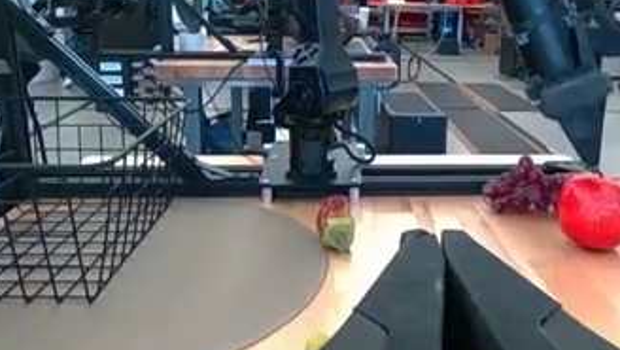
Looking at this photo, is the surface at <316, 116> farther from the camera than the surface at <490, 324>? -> Yes
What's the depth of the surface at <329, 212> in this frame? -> Close to 65.9 cm.
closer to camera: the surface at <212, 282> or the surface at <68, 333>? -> The closer one is the surface at <68, 333>.
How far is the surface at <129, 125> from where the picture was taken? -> 76.0 cm from the camera.
